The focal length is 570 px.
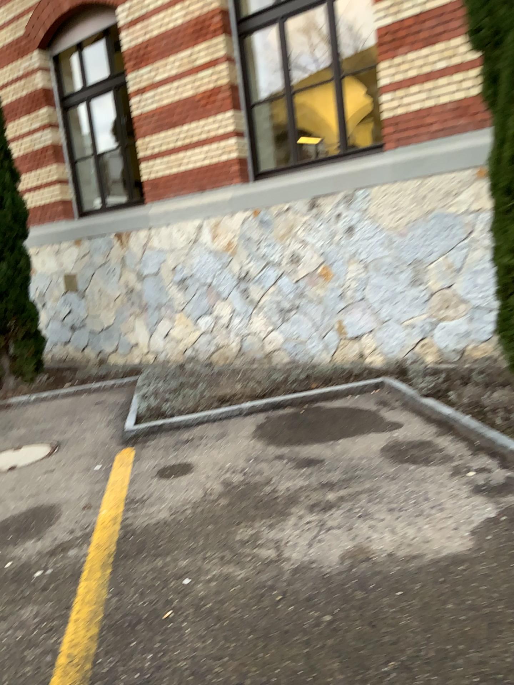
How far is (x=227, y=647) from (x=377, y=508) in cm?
114

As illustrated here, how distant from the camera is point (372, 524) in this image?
8.90ft

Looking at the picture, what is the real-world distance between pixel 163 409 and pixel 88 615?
2.64 m

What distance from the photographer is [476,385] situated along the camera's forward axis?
12.7ft

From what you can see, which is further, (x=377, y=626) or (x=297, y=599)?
(x=297, y=599)

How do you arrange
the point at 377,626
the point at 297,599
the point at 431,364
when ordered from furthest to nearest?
1. the point at 431,364
2. the point at 297,599
3. the point at 377,626

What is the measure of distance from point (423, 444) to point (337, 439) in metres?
0.61

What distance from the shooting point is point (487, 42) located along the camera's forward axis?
3168 millimetres

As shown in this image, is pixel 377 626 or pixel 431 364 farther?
pixel 431 364

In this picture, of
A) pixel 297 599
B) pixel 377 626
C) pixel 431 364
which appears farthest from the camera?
pixel 431 364

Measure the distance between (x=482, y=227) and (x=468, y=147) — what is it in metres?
0.79

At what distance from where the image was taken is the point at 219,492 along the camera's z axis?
3.38 meters

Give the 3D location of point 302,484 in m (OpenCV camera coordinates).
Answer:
(0.27, 0.87, 3.30)

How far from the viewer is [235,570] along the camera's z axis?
8.29ft

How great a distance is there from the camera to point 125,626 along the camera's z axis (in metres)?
2.24

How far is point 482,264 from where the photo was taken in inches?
184

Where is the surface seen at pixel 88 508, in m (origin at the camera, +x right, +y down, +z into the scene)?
(-1.03, 1.06, 3.47)

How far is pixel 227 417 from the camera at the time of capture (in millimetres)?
4777

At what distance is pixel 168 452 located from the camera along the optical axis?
4211 mm

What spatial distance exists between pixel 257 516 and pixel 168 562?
0.53 metres

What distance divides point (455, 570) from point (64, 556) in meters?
1.91

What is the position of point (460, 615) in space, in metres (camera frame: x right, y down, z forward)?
(0.72, 0.99, 2.00)
